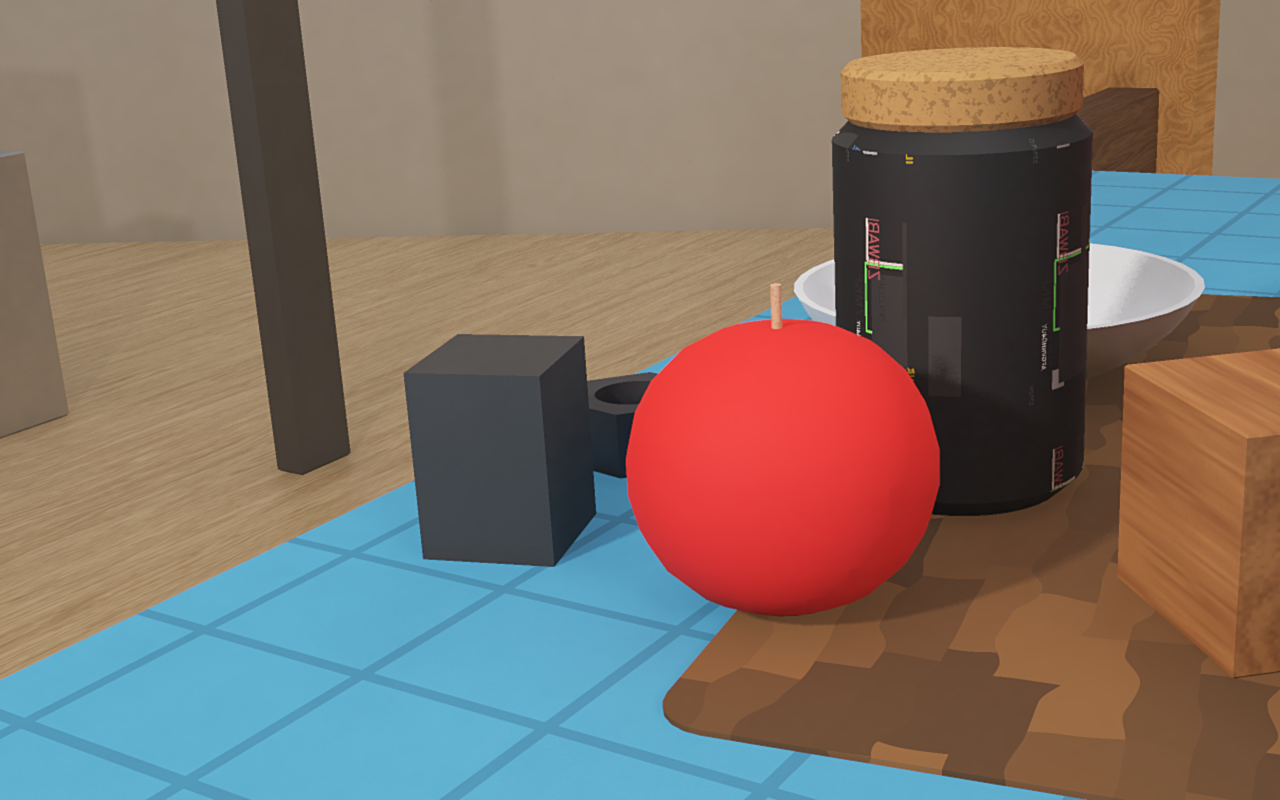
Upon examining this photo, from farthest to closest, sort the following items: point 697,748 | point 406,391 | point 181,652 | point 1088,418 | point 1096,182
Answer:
1. point 1096,182
2. point 1088,418
3. point 406,391
4. point 181,652
5. point 697,748

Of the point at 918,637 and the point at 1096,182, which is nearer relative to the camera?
the point at 918,637

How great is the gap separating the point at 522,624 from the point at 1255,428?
0.174m

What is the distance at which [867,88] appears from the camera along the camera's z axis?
41.4 centimetres

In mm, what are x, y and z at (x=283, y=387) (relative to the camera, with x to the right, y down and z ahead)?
(-534, -19, 2407)

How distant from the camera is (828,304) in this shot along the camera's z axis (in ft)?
1.916

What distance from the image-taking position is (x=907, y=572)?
40.4 centimetres

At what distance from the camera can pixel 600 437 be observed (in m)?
0.486

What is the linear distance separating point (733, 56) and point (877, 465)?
11.972 ft

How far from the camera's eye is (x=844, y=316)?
440 millimetres

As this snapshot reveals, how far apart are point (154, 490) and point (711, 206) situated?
1944 mm

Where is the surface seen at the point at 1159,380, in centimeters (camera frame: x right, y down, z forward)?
(11.7, -0.4, 36.3)

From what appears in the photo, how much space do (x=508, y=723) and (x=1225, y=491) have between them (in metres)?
0.159

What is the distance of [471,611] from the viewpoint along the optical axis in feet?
1.311

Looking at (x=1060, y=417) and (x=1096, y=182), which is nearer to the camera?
(x=1060, y=417)

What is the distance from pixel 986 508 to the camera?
1.419ft

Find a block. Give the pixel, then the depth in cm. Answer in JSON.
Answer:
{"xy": [501, 448], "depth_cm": 41.7}

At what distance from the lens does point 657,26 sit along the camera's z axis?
3907mm
